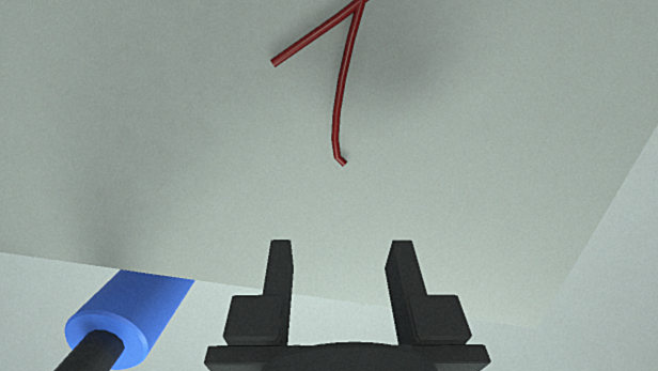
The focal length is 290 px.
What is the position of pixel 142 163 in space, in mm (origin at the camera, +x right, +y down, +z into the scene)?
(-165, -20, 252)

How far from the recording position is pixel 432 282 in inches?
11.75

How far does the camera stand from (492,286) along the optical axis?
0.981ft

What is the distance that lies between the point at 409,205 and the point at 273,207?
0.125 meters

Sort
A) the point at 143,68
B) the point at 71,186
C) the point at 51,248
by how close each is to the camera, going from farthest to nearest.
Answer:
1. the point at 51,248
2. the point at 71,186
3. the point at 143,68

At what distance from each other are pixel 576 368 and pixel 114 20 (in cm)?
225.8

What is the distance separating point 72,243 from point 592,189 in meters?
0.494

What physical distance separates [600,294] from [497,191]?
5.370 feet

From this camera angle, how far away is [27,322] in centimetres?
147.9

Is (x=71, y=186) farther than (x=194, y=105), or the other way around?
(x=71, y=186)

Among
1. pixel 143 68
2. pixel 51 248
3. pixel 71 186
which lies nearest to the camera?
pixel 143 68

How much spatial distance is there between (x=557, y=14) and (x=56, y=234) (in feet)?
1.546

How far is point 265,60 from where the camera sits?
0.720ft

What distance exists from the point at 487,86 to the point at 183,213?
0.285 m

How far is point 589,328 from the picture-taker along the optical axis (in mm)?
1438

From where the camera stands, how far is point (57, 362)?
1594mm

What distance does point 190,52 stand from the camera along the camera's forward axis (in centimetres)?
21.8

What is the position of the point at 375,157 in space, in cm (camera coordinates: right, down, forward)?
(4.0, -2.4, 24.8)

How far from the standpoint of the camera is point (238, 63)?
221 millimetres

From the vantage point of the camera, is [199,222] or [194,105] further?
[199,222]

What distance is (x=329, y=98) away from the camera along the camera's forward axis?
0.754ft

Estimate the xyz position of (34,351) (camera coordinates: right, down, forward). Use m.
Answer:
(-1.617, 0.910, 1.561)

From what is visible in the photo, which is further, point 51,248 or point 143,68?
point 51,248
